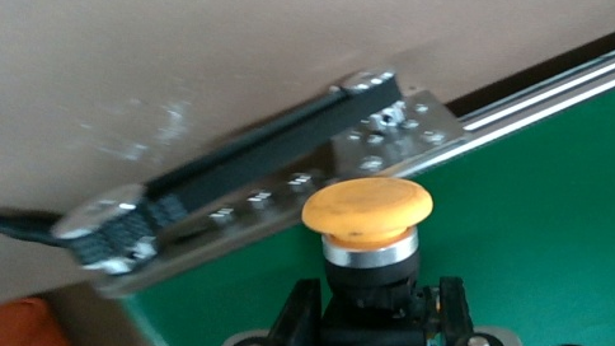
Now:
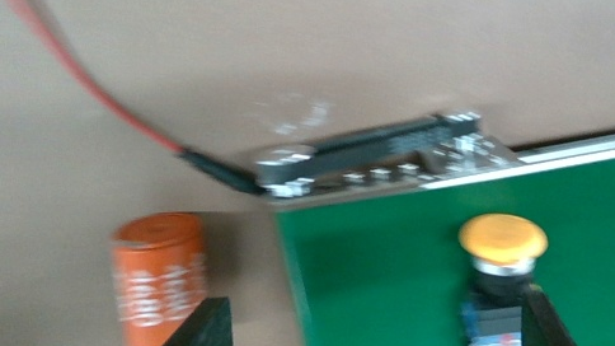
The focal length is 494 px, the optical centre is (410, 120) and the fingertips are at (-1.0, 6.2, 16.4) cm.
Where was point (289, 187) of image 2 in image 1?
[124, 256]
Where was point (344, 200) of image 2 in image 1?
[215, 255]
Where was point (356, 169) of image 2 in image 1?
[228, 201]
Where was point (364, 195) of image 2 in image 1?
[240, 241]
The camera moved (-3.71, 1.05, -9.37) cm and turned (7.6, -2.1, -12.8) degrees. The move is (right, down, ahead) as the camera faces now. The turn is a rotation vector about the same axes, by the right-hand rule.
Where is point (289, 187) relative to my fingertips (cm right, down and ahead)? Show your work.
Same point in image 1: (124, 256)
Lens distortion: small
Corrected for the turn = (124, 256) rotated by (-7.6, 2.1, 12.8) degrees = (107, 258)
Shift in x = 107 − 289 = -182 px
Pixels from centre = 107 − 410 = -303 px
Depth = (focal length × move right − pixels from centre × move ahead) ÷ shift = (494 × (-3.71) − (-303) × (-9.37)) ÷ (-182) = (-1832.74 − 2839.11) ÷ (-182) = -4671.85 ÷ (-182) = 25.7 cm
Right of the camera = (x − centre x) × depth ÷ focal length = (289 − 410) × 25.7 ÷ 494 = -6.3 cm
Down from the camera = (y − centre y) × depth ÷ focal length = (187 − 120) × 25.7 ÷ 494 = 3.5 cm
From the fingertips = (right, down, depth) − fingertips = (-6.3, 3.5, 25.7) − (-1.0, 6.2, 16.4) = (-5.3, -2.7, 9.3) cm
Between the fingers? no
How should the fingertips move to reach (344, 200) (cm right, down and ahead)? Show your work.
Same point in image 1: (215, 255)
Lens distortion: small
Corrected for the turn = (215, 255) rotated by (-7.6, 2.1, 12.8) degrees = (195, 278)
Shift in x = 195 − 344 = -149 px
Pixels from centre = 195 − 410 = -215 px
Depth = (focal length × move right − pixels from centre × move ahead) ÷ shift = (494 × (-3.71) − (-215) × (-9.37)) ÷ (-149) = (-1832.74 − 2014.55) ÷ (-149) = -3847.29 ÷ (-149) = 25.8 cm
Right of the camera = (x − centre x) × depth ÷ focal length = (344 − 410) × 25.8 ÷ 494 = -3.4 cm
Down from the camera = (y − centre y) × depth ÷ focal length = (200 − 120) × 25.8 ÷ 494 = 4.2 cm
From the fingertips = (right, down, depth) − fingertips = (-3.4, 4.2, 25.8) − (-1.0, 6.2, 16.4) = (-2.4, -2.0, 9.4) cm
Between the fingers? no
